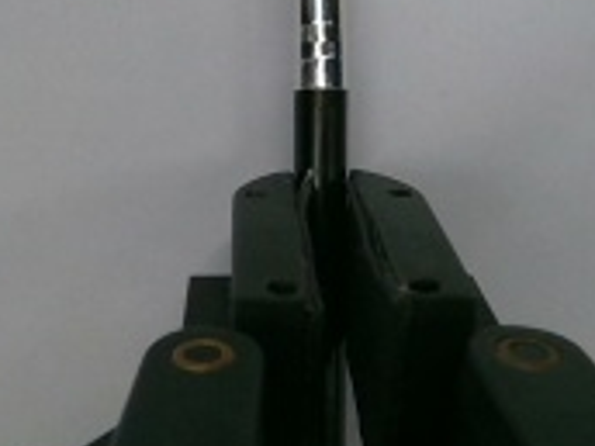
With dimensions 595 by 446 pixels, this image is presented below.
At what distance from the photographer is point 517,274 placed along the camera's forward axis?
0.117 m

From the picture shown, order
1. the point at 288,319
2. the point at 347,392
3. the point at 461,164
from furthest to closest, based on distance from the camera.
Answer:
1. the point at 461,164
2. the point at 347,392
3. the point at 288,319

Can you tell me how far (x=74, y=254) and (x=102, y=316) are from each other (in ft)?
0.034

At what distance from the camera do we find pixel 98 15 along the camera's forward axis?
0.114 m

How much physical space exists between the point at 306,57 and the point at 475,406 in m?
0.057

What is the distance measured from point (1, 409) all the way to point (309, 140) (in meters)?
0.063

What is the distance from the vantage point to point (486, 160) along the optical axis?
0.116 m

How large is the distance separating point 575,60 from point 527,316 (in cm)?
4.0

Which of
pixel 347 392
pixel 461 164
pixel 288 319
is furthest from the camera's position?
pixel 461 164

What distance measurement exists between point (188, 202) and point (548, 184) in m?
0.055

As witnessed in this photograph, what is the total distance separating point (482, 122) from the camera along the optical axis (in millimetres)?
116

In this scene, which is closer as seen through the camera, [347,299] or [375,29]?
[347,299]

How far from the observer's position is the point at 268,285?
2.97 inches

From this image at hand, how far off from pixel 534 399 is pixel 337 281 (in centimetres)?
3.3

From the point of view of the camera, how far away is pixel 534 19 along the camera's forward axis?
4.58 inches

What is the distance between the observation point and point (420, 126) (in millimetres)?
116

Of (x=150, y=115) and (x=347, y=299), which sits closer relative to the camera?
(x=347, y=299)

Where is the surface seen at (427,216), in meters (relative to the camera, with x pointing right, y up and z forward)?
(0.015, 0.001, 0.088)

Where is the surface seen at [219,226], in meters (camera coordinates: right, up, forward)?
(-0.012, 0.000, 0.115)

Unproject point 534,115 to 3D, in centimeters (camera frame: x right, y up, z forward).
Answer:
(3.6, 1.6, 11.6)

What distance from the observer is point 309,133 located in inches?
3.90

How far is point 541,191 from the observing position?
0.383 feet

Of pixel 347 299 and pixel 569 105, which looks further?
pixel 569 105
